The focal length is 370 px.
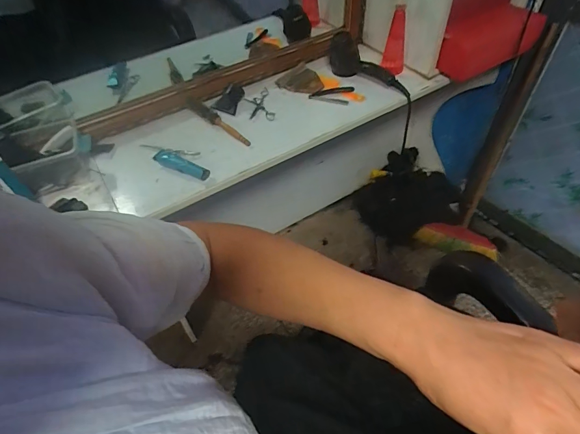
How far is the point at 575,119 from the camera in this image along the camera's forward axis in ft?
4.003

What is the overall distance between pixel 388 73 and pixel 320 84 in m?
0.246

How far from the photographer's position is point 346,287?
27.9 cm

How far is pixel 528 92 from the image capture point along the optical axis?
4.166ft

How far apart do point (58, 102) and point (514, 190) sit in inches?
63.69

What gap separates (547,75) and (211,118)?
107.7 cm

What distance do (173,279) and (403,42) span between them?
1061 millimetres

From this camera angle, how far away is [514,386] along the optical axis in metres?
0.209

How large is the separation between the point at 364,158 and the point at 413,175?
1.038 feet

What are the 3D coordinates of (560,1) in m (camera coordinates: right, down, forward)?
(0.774, -0.616, 1.067)

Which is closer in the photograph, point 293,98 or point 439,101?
point 293,98

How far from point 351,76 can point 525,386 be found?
1.050 m

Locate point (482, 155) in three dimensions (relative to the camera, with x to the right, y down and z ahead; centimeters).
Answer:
(81.0, -25.8, 156.9)

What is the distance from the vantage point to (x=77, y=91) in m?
1.102

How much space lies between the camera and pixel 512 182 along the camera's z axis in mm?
1515

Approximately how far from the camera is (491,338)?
0.229 meters

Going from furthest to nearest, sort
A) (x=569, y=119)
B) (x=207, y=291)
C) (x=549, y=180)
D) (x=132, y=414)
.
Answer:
1. (x=549, y=180)
2. (x=569, y=119)
3. (x=207, y=291)
4. (x=132, y=414)

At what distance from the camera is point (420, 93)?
108.6cm

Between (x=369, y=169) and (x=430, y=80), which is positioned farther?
(x=369, y=169)

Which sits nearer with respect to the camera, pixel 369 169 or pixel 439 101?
pixel 439 101

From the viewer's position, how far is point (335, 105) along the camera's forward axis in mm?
1050

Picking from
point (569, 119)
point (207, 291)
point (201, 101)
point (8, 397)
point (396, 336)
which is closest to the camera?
point (8, 397)

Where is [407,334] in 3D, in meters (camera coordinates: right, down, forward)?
(0.077, 0.077, 0.245)
